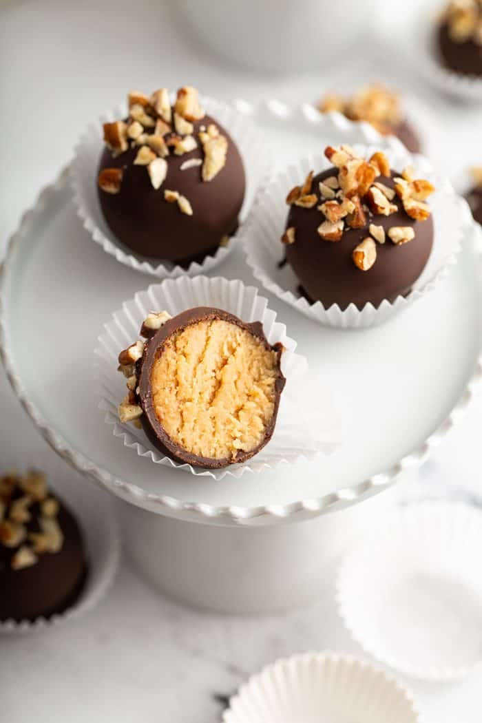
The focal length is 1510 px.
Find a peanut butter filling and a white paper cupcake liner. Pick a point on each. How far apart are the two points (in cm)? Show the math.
Peanut butter filling: pixel (215, 389), depth ≈ 31.6 cm
White paper cupcake liner: pixel (246, 306), depth ≈ 32.8 cm
Difference in the image plane ≈ 1.9 cm
Depth difference = 32.8 - 31.6 = 1.2 cm
Distance = sqrt(difference in the image plane^2 + depth difference^2) = sqrt(1.9^2 + 1.2^2) = 2.2 cm
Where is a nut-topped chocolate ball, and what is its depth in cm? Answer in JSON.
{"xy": [171, 177], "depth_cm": 32.7}
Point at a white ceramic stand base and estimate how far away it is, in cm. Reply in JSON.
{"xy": [246, 558], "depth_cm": 36.6}
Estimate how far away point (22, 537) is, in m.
0.38
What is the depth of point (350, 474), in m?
0.31
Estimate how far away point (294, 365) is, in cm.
32.0
